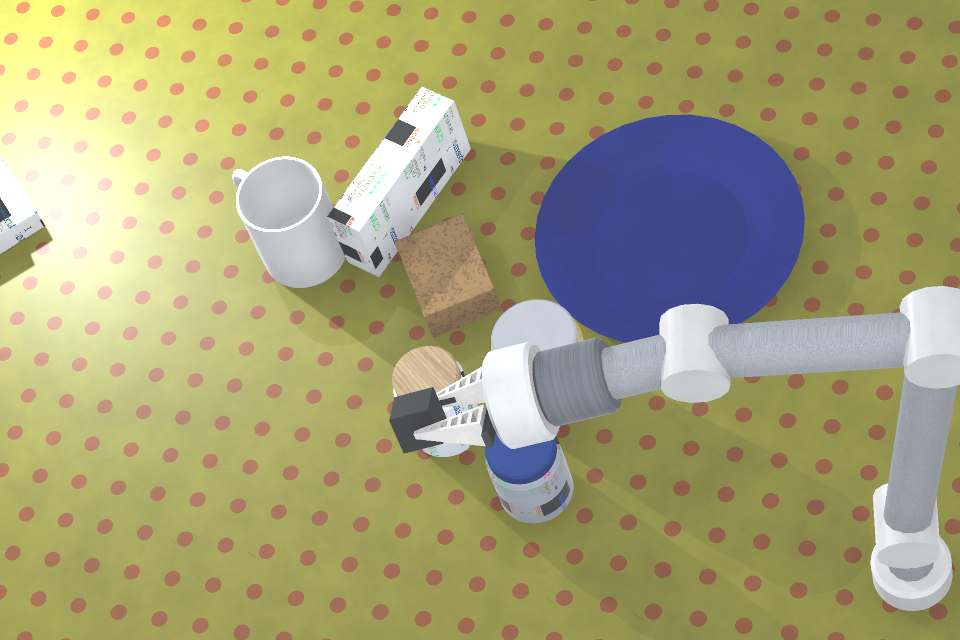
In this image, the depth of the mug at (282, 207) is roughly 267 cm.
The camera sees the box at (448, 275) at a depth of 258 cm.
Looking at the spot at (93, 94) and the spot at (843, 523), the camera sits closer to the spot at (843, 523).
The distance between the lens and the spot at (610, 227) is 262 cm.
